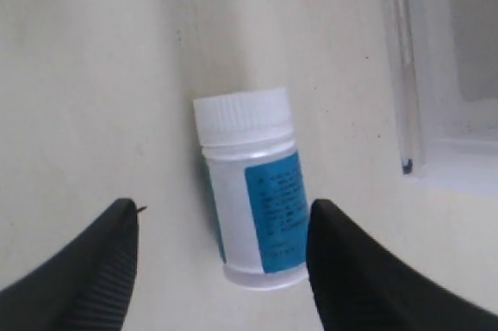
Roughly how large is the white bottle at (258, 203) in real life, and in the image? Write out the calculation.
True span ~ 7.3 cm
Edge pixels: (239, 93), (273, 288)
Span in pixels = sqrt((273 - 239)**2 + (288 - 93)**2) = 198 px
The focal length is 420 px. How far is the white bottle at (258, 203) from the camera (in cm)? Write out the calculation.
Distance from the camera = focal length * true span / span in pixels = 420 * 7.3 / 198 = 15.5 cm
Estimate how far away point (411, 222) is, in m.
0.24
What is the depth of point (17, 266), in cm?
14.2
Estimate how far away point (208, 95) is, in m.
0.18
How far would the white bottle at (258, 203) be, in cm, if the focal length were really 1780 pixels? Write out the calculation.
Distance from the camera = focal length * true span / span in pixels = 1780 * 7.3 / 198 = 65.6 cm
